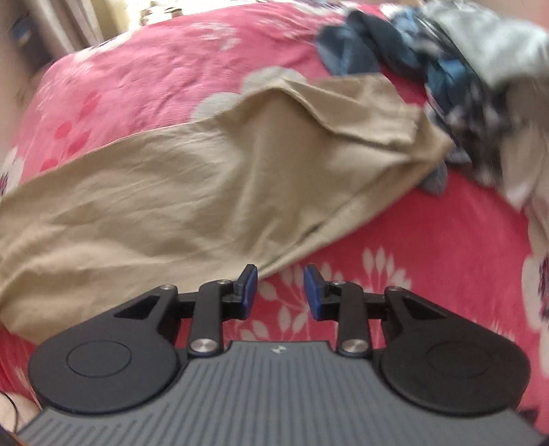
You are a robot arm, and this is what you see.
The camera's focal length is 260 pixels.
- Tell me the distance from the viewpoint to the point at x=386, y=43.
- 12.7 in
- How much distance separates the camera from the point at x=225, y=136?
- 10.7 in
- What's the depth to the point at x=230, y=181?
- 9.7 in
- Can you tell if the point at x=439, y=80 is more than 23 in away from the camera? (Y/N)
- N
- How far does the point at x=433, y=256 sit from the point at x=225, y=136?
- 10.0 in
- Checking: how far is the point at x=422, y=222 from my camera right now?
- 9.1 in
- What's the distance to the point at x=433, y=256 from the camera position?
- 8.5 in
- In this picture, how far from the camera is the point at x=92, y=273?
- 8.0 in
